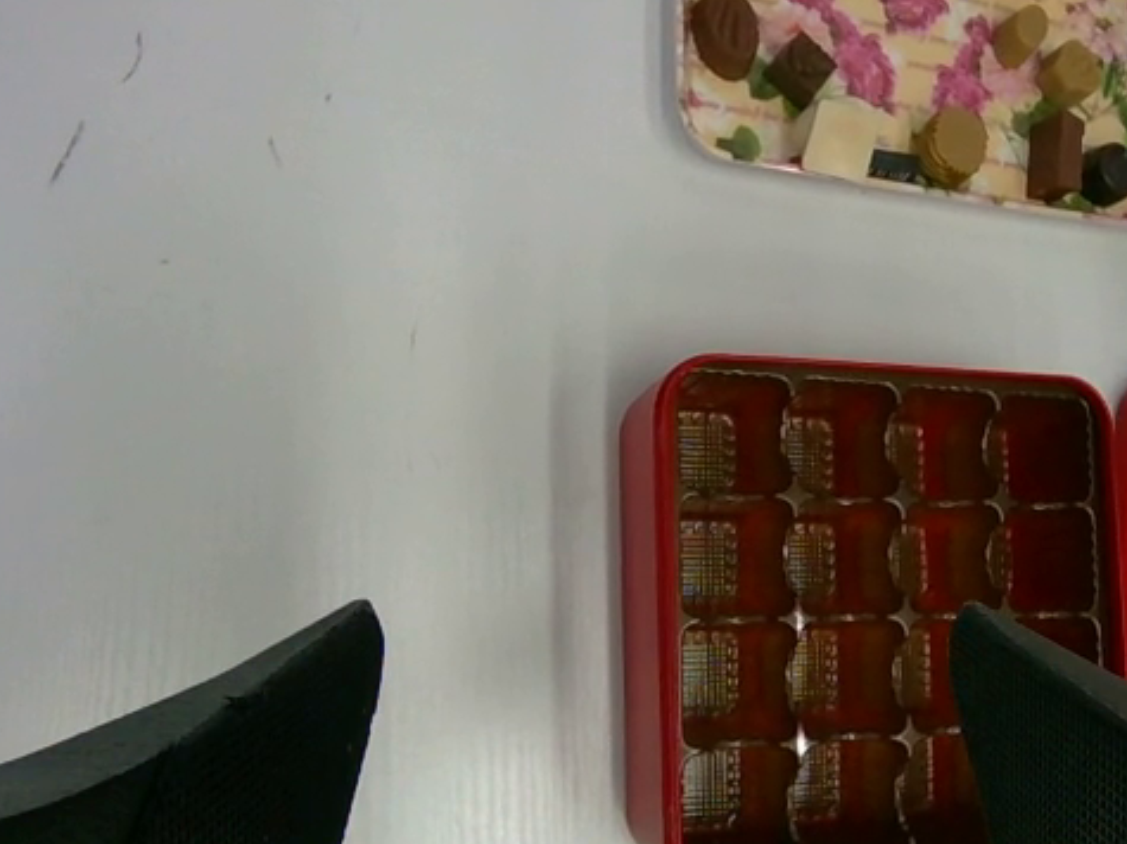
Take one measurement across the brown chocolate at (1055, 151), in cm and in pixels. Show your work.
Physical size ≈ 3.8 cm
Endpoints: (1055, 114), (1055, 200)
Size in the image = 200 - 114 = 86 px
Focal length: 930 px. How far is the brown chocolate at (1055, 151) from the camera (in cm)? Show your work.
Distance = focal length * physical size / size in the image = 930 * 3.8 / 86 = 41.1 cm
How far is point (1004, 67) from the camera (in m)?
0.423
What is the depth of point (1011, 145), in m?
0.422
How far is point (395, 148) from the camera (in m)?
0.340
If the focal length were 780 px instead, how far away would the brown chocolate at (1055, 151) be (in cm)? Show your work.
Distance = focal length * physical size / size in the image = 780 * 3.8 / 86 = 34.5 cm
